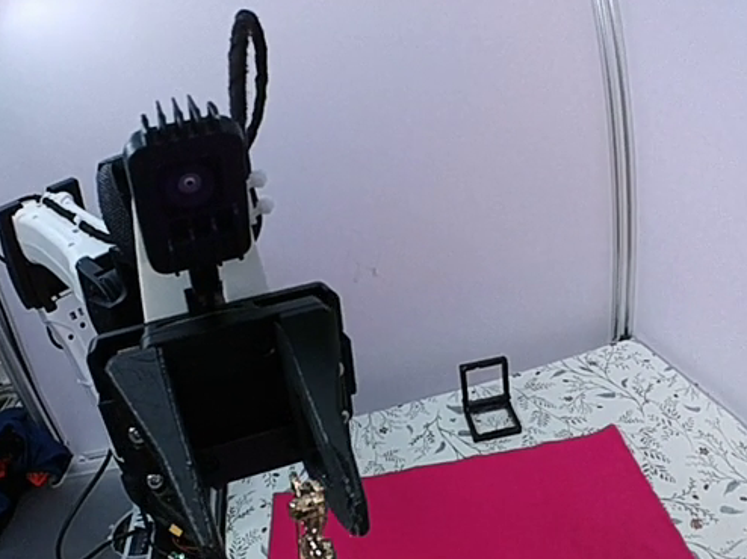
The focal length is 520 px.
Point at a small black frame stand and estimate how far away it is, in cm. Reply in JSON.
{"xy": [498, 402], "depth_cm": 71.5}
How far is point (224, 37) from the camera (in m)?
0.593
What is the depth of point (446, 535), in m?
0.533
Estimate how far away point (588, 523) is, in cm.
49.0
